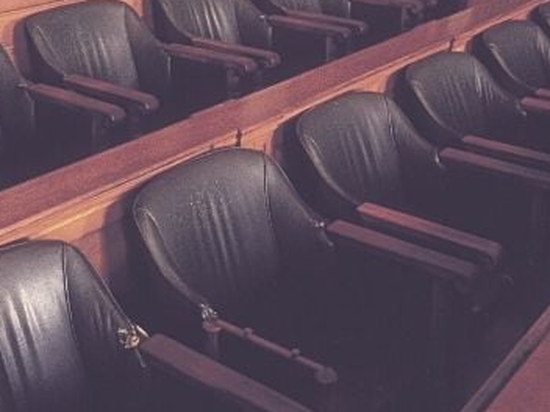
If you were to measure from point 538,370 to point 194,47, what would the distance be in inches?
83.4

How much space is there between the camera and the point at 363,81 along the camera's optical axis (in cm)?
284

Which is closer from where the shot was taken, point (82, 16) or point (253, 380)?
point (253, 380)

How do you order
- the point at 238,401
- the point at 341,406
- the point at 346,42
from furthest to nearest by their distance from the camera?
the point at 346,42 → the point at 341,406 → the point at 238,401

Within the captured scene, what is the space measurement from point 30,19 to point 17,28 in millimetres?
150

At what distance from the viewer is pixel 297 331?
219 cm

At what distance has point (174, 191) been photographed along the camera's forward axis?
206 centimetres

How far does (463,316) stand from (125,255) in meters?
0.66

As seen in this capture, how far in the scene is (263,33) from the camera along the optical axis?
12.1 ft

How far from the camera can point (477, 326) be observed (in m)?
2.39

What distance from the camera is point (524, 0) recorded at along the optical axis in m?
3.94

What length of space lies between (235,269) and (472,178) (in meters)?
0.84

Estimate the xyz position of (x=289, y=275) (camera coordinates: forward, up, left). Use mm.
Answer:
(2232, -139, -30)

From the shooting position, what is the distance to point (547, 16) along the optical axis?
3.84 m

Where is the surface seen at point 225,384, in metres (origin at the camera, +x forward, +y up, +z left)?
(1.65, -0.26, 0.07)

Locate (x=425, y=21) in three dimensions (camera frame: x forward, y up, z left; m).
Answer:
(4.60, 0.76, -0.62)

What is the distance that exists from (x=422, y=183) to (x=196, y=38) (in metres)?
1.10

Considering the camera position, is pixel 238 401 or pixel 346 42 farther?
pixel 346 42

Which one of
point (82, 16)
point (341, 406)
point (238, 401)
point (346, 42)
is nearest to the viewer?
point (238, 401)

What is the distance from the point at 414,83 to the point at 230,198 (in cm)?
92

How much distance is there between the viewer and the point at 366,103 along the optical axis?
2.60 m

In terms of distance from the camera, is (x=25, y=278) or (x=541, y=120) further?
(x=541, y=120)

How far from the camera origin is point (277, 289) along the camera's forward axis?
222 cm
